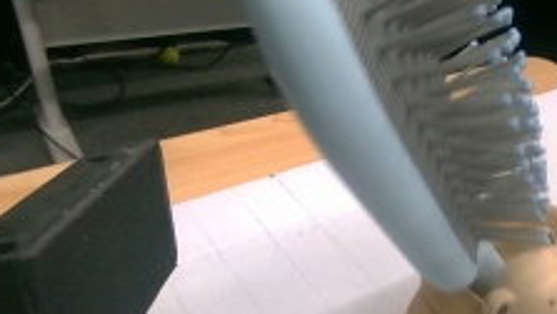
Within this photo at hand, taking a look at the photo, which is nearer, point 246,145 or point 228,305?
point 228,305

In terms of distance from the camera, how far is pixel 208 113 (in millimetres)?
1794

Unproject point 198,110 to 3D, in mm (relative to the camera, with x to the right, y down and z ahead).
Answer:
(-241, -141, 1803)

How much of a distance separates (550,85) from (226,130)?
0.332 m

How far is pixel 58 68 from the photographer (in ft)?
6.465

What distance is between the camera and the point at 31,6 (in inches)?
57.67

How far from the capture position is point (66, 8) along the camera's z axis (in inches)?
61.08

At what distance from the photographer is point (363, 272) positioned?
28.9 centimetres

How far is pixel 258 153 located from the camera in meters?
0.409

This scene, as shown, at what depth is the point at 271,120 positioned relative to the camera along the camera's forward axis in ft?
1.480

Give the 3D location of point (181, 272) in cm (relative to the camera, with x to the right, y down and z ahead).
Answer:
(-4.9, 6.0, 28.9)

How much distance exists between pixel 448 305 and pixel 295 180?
0.608 feet

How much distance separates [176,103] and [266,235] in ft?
5.150

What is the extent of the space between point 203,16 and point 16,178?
55.15 inches

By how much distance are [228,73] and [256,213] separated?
174.5cm

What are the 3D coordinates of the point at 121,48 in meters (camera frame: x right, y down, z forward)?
(-0.527, -0.369, 2.040)

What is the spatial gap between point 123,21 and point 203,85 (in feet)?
1.245

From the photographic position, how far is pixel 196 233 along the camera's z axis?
1.033 ft

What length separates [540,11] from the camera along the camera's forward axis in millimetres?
1433
